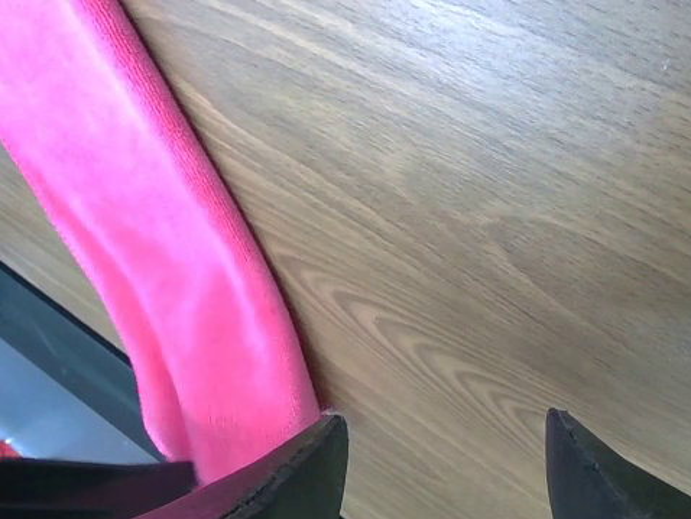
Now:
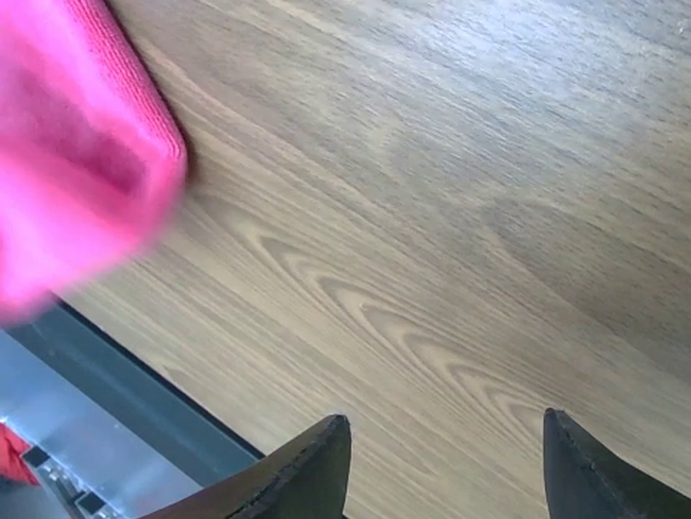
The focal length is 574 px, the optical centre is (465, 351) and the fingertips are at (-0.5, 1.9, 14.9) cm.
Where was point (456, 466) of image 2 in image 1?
[463, 471]
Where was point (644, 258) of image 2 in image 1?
[637, 268]
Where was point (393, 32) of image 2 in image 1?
[409, 68]
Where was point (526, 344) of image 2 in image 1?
[530, 351]
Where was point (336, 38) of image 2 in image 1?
[355, 73]
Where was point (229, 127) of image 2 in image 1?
[253, 154]
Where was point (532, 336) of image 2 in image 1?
[536, 342]
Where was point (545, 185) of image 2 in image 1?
[547, 204]
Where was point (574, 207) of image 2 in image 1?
[573, 223]
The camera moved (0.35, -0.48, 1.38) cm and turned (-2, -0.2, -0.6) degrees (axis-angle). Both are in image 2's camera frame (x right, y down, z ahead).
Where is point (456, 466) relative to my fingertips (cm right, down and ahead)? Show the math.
In image 1: (463, 471)
Lens distortion: small
With the camera's turn undone = (463, 471) rotated by (2, 0.2, 0.6) degrees = (464, 450)
Parallax in y = 450 - 466 = -16 px
Pixels from centre = 450 - 351 = 99 px
Depth = (focal length * move down - pixels from centre * move ahead) / parallax = (574 * (-0.48) - 99 * 1.38) / (-16) = (-275.52 - 136.62) / (-16) = -412.14 / (-16) = 25.8 cm
Right of the camera = (x - centre x) * depth / focal length = (456 - 465) * 25.8 / 574 = -0.4 cm
Down from the camera = (y - centre y) * depth / focal length = (466 - 351) * 25.8 / 574 = 5.2 cm
From the fingertips = (right, down, depth) - fingertips = (-0.4, 5.2, 25.8) - (-0.5, 1.9, 14.9) = (0.1, 3.3, 10.9) cm
Between the fingers? no
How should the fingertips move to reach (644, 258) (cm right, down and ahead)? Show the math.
In image 1: (637, 268)
Lens distortion: small
With the camera's turn undone = (637, 268) rotated by (2, 0.2, 0.6) degrees = (641, 249)
Parallax in y = 249 - 258 = -9 px, too small to triangulate
Estimated depth: about 14.4 cm
Right of the camera = (x - centre x) * depth / focal length = (644 - 465) * 14.4 / 574 = 4.5 cm
Down from the camera = (y - centre y) * depth / focal length = (258 - 351) * 14.4 / 574 = -2.3 cm
From the fingertips = (right, down, depth) - fingertips = (4.5, -2.3, 14.4) - (-0.5, 1.9, 14.9) = (5.0, -4.2, -0.5) cm
Between the fingers? no
